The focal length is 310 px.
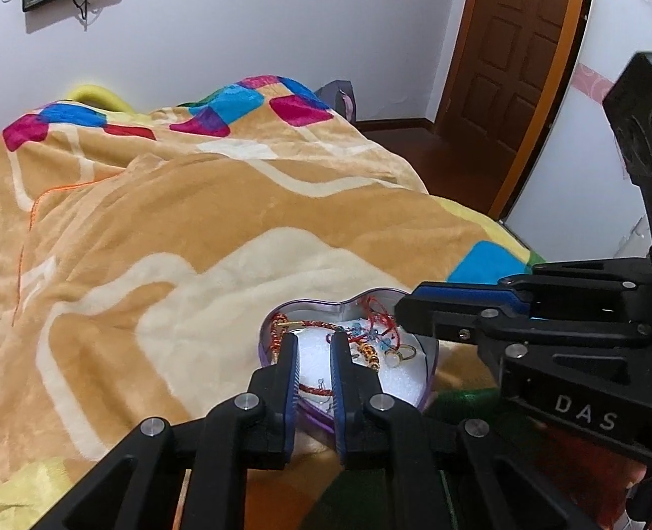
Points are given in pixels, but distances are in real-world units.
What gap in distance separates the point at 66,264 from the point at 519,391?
30.0 cm

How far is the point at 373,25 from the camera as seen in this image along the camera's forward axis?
4.180 ft

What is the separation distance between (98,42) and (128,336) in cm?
128.0

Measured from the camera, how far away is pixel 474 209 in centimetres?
142.6

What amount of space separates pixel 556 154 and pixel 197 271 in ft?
3.894

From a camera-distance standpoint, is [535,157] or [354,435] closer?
[354,435]

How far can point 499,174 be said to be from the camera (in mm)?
1641

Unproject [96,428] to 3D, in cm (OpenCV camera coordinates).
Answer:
(-12.7, 9.2, 11.8)

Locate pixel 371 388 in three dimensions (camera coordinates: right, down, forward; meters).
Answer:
(0.014, 0.038, 0.089)

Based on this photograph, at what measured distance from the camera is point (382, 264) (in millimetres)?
240

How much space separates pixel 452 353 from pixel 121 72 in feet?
4.573

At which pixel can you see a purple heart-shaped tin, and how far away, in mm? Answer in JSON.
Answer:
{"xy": [431, 358], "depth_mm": 158}

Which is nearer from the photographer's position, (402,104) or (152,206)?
(152,206)

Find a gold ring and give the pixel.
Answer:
(404,354)

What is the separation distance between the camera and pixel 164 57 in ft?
3.017

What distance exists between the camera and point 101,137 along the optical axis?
0.353 metres

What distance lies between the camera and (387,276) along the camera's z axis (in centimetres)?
23.2

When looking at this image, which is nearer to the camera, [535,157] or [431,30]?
[535,157]

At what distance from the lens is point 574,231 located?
864 millimetres
